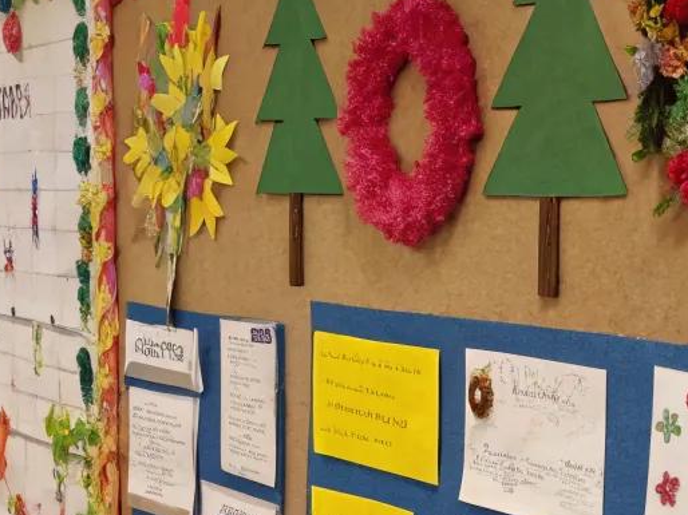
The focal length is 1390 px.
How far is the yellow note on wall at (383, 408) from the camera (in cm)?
185.3
